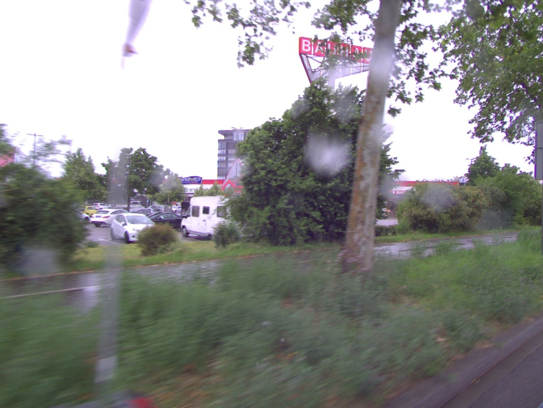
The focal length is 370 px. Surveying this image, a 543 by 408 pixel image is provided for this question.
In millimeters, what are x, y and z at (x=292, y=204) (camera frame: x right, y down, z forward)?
(775, 10, 13791)

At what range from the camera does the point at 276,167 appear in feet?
47.0

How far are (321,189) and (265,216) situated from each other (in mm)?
2991

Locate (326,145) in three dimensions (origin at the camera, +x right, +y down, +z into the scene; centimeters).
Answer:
(218, -222, 1481)

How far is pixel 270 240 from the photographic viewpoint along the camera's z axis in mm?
13799

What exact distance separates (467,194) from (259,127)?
16.4 meters

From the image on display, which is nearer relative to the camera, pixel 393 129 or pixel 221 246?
pixel 221 246

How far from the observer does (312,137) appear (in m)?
15.0

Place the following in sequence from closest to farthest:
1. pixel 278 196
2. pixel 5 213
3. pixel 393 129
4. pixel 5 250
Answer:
pixel 5 250 < pixel 5 213 < pixel 278 196 < pixel 393 129

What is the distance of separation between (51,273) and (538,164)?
1341cm

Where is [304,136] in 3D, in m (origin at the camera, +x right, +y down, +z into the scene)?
(1.35, -2.72, 15.43)

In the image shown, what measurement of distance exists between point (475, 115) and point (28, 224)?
17.2 metres

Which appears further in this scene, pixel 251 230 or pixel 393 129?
pixel 393 129

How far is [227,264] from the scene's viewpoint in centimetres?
950

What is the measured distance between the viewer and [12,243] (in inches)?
320

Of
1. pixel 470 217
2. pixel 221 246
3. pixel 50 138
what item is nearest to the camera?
pixel 50 138

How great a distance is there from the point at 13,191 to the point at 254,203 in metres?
7.72

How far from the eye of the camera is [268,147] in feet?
58.2

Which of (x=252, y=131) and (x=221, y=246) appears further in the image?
(x=252, y=131)

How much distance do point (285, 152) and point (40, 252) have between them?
10.2m

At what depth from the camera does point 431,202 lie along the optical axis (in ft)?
71.4

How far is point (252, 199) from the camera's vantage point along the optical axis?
46.1 ft

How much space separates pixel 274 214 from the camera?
13971mm
